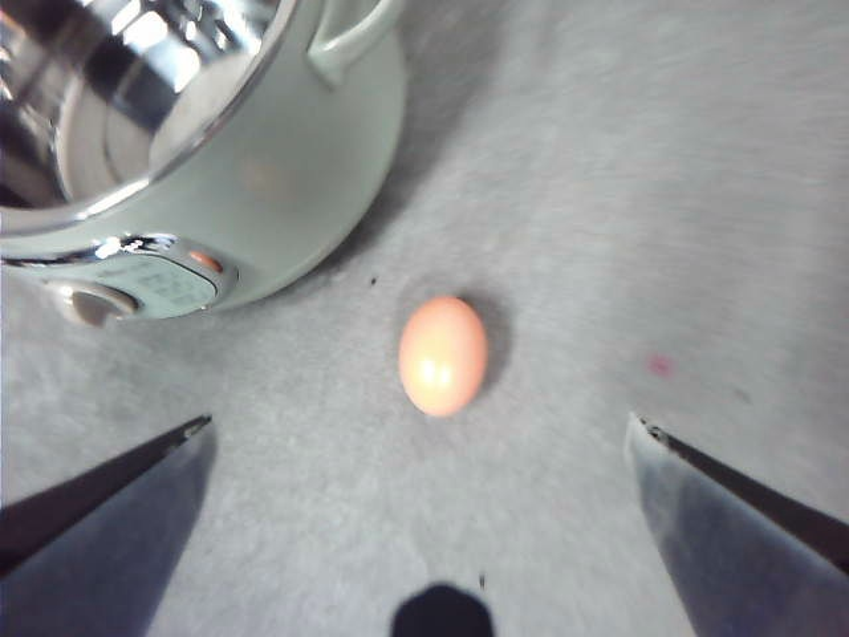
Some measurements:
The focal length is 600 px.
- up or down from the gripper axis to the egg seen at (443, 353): Down.
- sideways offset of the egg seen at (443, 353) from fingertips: 0.5cm to the right.
